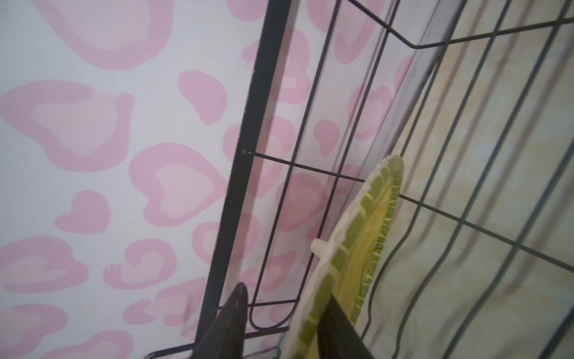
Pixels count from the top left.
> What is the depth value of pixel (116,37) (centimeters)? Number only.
12.1
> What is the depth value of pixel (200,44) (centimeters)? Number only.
13.9
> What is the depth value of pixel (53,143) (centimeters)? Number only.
12.9
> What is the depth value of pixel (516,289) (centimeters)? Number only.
12.5
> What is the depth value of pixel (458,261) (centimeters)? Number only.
15.0
